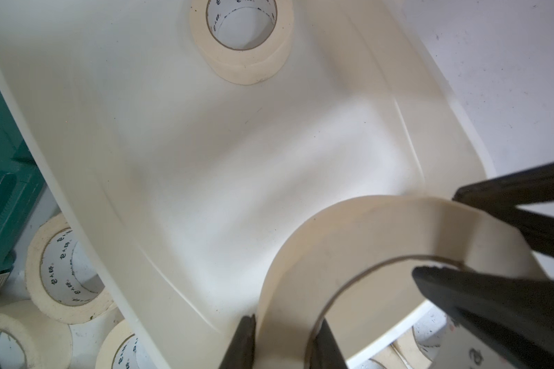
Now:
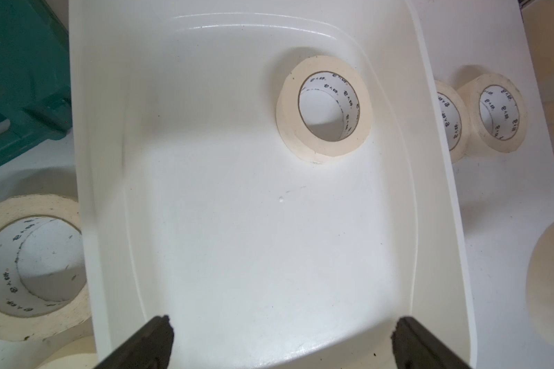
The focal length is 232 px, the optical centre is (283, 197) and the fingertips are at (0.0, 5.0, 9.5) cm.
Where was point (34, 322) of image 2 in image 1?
[91, 305]
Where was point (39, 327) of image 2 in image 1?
[96, 308]
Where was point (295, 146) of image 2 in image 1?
[230, 73]
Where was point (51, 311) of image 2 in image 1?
[98, 294]
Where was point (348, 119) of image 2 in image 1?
[274, 17]
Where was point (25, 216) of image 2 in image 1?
[53, 235]
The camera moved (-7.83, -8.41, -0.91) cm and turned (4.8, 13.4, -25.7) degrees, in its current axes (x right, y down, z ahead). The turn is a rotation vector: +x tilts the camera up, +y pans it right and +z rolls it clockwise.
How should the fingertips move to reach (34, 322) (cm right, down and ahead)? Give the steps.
Match in image 1: (91, 305)
Lens distortion: small
Without the rotation = (91, 305) rotated by (-4.8, -13.4, 25.7) degrees = (-82, 223)
Parallax in x = -82 - 34 = -116 px
Pixels from centre = -82 - 283 = -365 px
Depth = (focal length * move right - pixels from centre * move ahead) / parallax = (232 * (-7.83) - (-365) * (-0.91)) / (-116) = (-1816.56 - 332.15) / (-116) = -2148.71 / (-116) = 18.5 cm
Right of the camera ~ -19.9 cm
Down from the camera ~ 9.4 cm
From the fingertips = (right, down, depth) - fingertips = (-19.9, 9.4, 18.5) - (0.0, 5.0, 9.5) = (-19.9, 4.4, 9.0) cm
Between the fingers? no
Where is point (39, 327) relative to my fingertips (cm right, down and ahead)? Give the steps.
Match in image 1: (96, 308)
Lens distortion: small
Without the rotation = (96, 308) rotated by (-4.8, -13.4, 25.7) degrees = (-76, 230)
Parallax in x = -76 - 39 = -115 px
Pixels from centre = -76 - 283 = -359 px
Depth = (focal length * move right - pixels from centre * move ahead) / parallax = (232 * (-7.83) - (-359) * (-0.91)) / (-115) = (-1816.56 - 326.69) / (-115) = -2143.25 / (-115) = 18.6 cm
Right of the camera ~ -19.7 cm
Down from the camera ~ 9.8 cm
From the fingertips = (right, down, depth) - fingertips = (-19.7, 9.8, 18.6) - (0.0, 5.0, 9.5) = (-19.7, 4.8, 9.1) cm
Between the fingers? no
